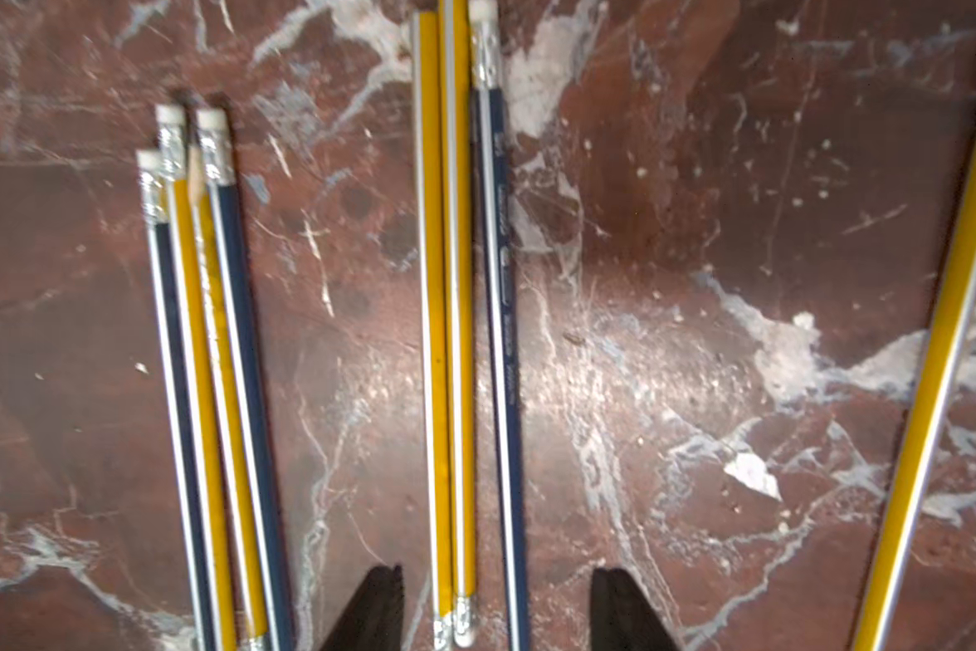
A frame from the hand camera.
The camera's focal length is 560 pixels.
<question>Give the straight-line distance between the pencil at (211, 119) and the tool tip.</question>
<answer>13.4 cm</answer>
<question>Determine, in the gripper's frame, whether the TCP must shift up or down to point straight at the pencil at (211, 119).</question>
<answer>up</answer>
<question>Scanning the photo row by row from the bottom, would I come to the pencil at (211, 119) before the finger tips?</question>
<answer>no</answer>
